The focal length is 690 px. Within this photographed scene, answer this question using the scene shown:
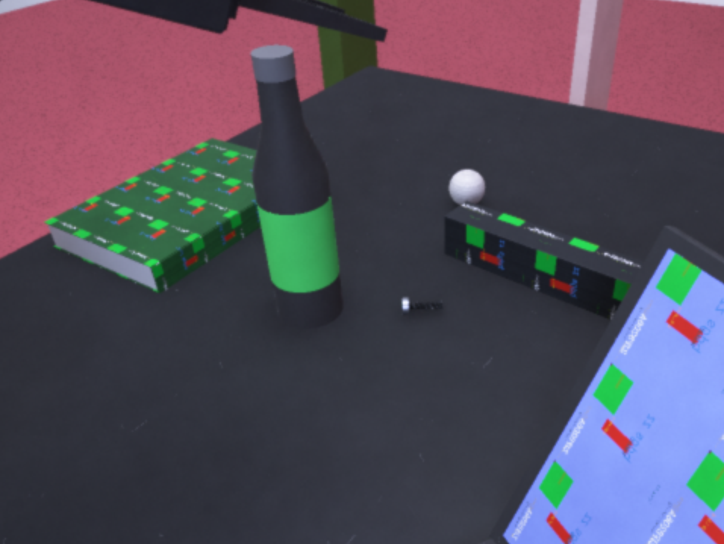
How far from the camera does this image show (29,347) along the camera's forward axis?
61.8cm

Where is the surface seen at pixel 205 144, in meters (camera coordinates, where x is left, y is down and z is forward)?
(0.190, -0.155, 0.873)

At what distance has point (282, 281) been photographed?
1.926ft

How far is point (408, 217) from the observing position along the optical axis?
758mm

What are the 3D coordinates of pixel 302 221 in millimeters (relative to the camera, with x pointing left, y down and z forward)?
(46, -39, 550)

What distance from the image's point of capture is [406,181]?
2.718ft

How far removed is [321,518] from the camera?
446 mm

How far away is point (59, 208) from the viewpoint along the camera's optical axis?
8.097ft

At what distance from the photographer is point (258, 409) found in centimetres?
53.3

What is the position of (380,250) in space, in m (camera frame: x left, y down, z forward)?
(-0.021, -0.021, 0.706)

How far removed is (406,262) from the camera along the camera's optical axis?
26.96 inches

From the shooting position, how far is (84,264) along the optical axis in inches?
28.46
